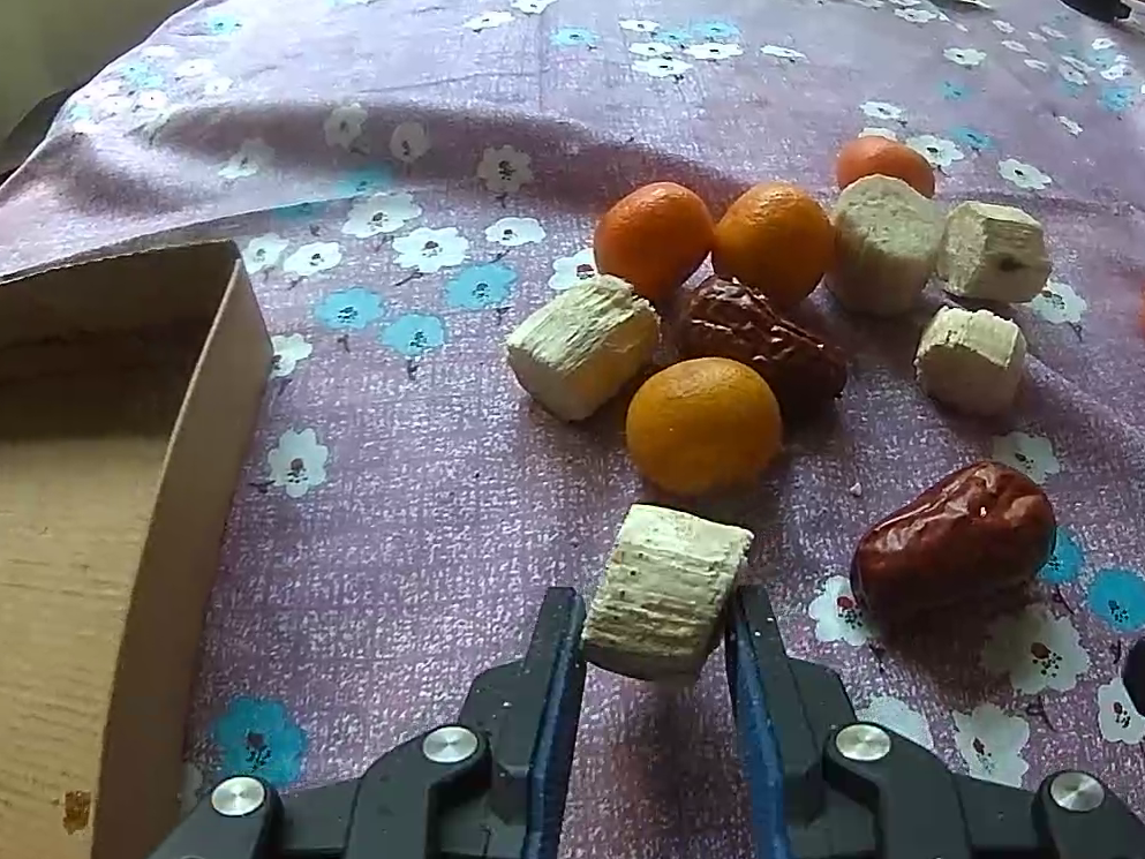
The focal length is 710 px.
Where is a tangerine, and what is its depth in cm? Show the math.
Location: (706, 417)
Edge pixels: (626, 443), (779, 407)
Size in pixels = √((779 - 626)² + (443 - 407)²) = 157 px
Actual size ≈ 3.4 cm
Depth = focal length · actual size / size in pixels = 710 · 3.4 / 157 = 15.4 cm
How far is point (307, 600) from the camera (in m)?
0.145
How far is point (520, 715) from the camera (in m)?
0.086
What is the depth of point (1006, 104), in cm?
30.9
